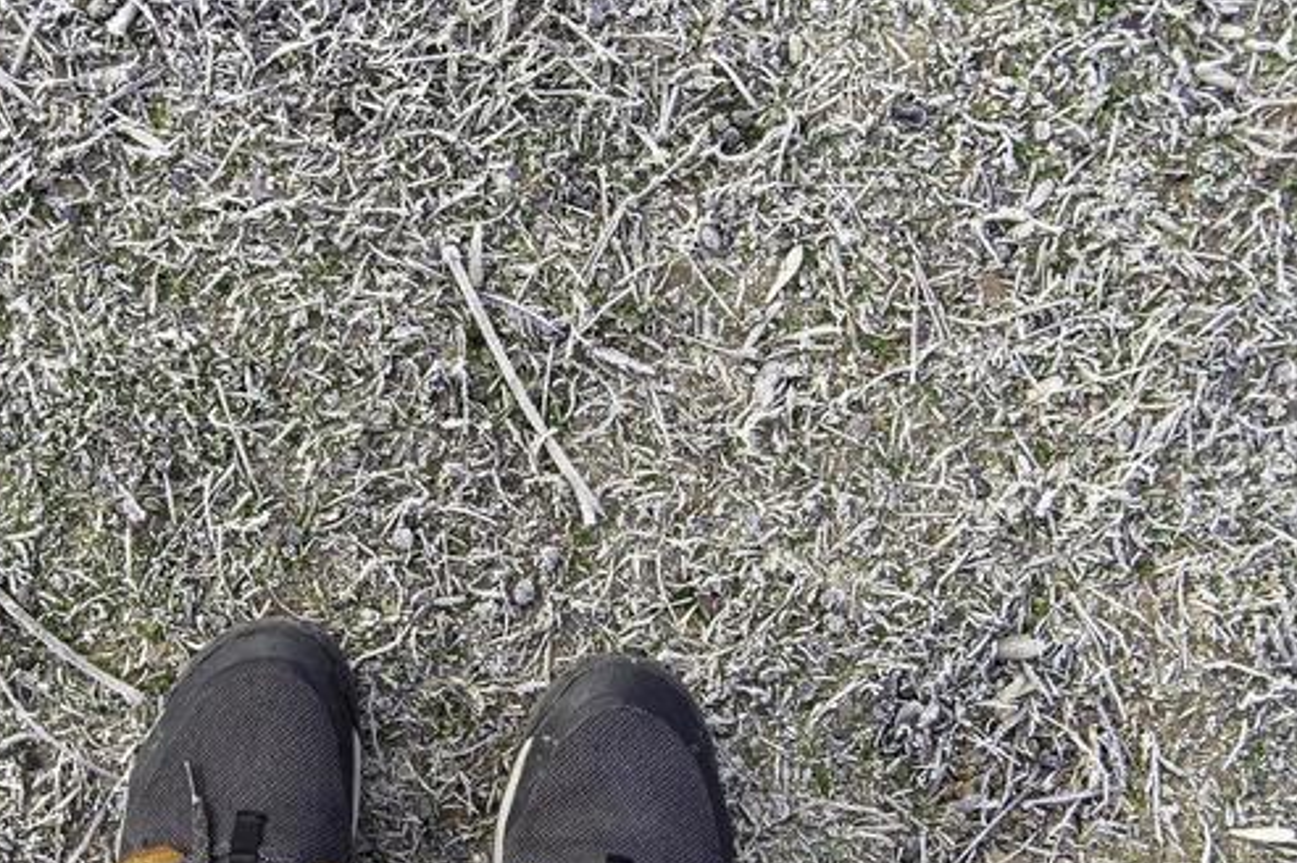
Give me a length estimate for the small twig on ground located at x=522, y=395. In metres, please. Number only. 0.143
